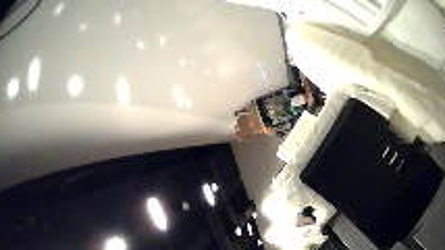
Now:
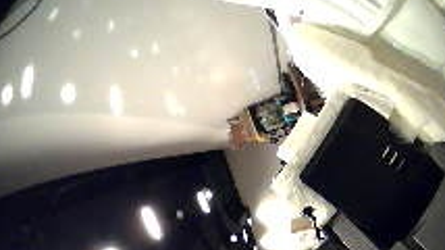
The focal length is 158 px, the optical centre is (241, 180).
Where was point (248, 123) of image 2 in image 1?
[255, 116]
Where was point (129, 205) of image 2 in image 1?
[136, 196]
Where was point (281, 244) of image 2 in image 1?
[285, 239]
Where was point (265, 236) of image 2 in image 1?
[269, 230]
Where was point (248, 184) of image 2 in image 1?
[254, 177]
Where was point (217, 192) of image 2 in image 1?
[223, 185]
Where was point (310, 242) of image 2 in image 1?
[314, 238]
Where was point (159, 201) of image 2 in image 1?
[165, 192]
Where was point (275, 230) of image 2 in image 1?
[280, 224]
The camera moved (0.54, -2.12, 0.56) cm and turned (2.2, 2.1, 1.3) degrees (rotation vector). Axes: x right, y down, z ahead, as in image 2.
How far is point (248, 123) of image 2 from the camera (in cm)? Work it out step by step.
Same point in image 1: (255, 116)
Lens distortion: small
With the camera's turn undone = (255, 116) rotated by (-2.2, -2.1, -1.3) degrees = (248, 123)
Parallax in x = 248 - 248 = 0 px, too small to triangulate
Estimated depth ≈ 231.3 cm
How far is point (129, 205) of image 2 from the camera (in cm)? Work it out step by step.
Same point in image 1: (136, 196)
Lens distortion: too large to triangulate
Estimated depth ≈ 301.9 cm
